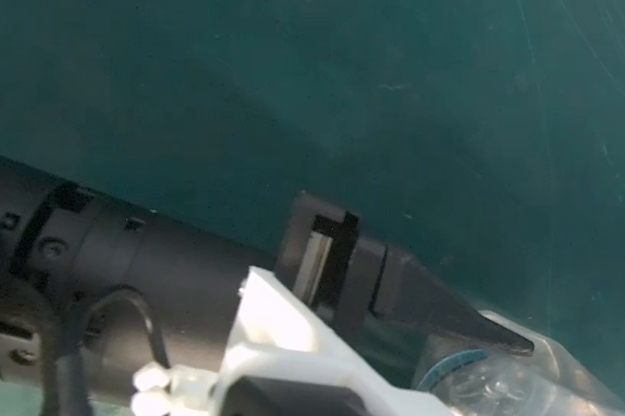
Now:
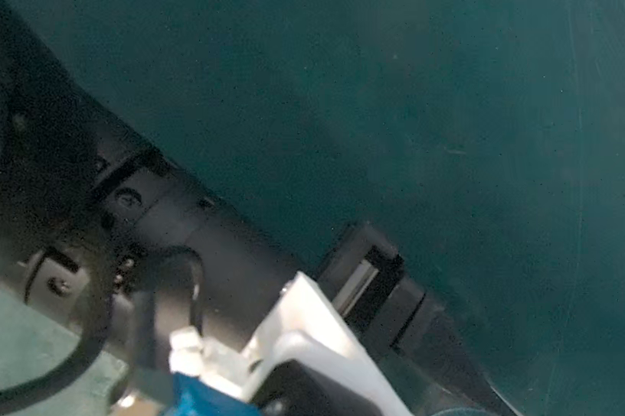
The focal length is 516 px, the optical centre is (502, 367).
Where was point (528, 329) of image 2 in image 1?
[514, 257]
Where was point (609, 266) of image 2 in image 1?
[585, 169]
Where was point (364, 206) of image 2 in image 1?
[317, 171]
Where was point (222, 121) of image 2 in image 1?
[150, 118]
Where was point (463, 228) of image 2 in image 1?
[424, 167]
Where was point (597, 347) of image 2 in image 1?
[589, 258]
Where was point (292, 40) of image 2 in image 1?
[197, 8]
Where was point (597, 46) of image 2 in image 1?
out of view
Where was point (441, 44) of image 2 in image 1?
out of view
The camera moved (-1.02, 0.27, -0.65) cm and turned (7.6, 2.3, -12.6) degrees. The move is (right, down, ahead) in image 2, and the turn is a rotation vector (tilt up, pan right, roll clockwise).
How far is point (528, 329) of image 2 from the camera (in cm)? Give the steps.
In image 1: (514, 257)
Lens distortion: small, but non-square pixels can throw off triangulation
Estimated depth ≈ 26.2 cm
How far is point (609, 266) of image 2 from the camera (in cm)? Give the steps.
In image 1: (585, 169)
Lens distortion: small, but non-square pixels can throw off triangulation
Estimated depth ≈ 26.7 cm
